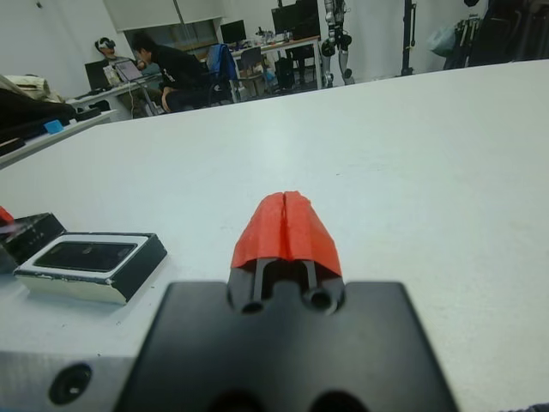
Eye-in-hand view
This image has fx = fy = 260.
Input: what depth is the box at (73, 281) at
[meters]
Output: Around 0.17 m.
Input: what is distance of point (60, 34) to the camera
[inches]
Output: Roughly 88 in.
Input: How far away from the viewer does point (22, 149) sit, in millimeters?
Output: Roughly 689 mm from the viewpoint.
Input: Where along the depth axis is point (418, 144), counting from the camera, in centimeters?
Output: Maybe 28 cm.
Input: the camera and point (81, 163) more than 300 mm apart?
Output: Yes
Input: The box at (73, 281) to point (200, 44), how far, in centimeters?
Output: Roughly 424 cm.
